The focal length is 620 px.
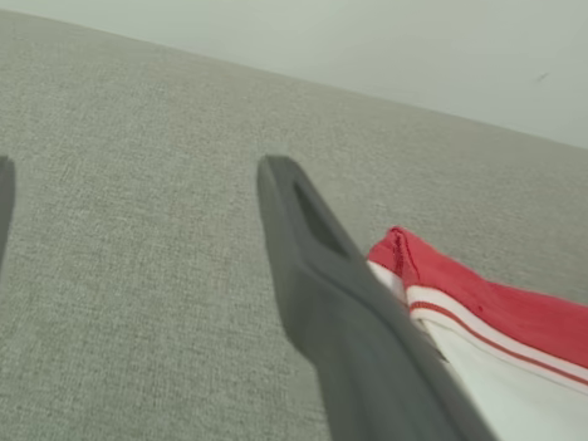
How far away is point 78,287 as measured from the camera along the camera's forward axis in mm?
229

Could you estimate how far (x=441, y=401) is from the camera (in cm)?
7.2

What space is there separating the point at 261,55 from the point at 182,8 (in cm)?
9.4

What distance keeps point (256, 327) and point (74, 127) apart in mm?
145

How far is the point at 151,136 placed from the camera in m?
0.321

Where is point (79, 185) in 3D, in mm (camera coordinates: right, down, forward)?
(-97, -14, 271)

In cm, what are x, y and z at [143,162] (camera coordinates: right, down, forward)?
(-7.3, -2.7, 29.9)

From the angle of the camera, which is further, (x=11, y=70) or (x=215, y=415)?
(x=11, y=70)

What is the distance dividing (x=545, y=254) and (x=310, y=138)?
0.129m

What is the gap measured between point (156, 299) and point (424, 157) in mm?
217

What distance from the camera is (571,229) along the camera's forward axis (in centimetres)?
38.1

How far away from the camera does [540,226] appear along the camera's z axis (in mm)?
370

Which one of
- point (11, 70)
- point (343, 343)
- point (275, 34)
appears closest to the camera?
point (343, 343)

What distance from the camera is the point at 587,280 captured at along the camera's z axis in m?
0.340

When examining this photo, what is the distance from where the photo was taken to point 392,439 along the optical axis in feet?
0.234

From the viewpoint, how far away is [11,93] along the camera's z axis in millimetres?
318

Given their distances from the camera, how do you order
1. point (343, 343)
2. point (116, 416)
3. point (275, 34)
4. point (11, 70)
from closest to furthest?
point (343, 343) < point (116, 416) < point (11, 70) < point (275, 34)

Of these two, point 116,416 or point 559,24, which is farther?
point 559,24

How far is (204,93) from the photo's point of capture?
1.267 ft

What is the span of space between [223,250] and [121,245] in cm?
4.4

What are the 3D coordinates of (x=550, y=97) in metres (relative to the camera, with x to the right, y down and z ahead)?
(0.248, -0.125, 0.678)

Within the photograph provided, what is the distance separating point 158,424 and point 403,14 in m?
0.507

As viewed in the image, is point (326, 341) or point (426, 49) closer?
point (326, 341)
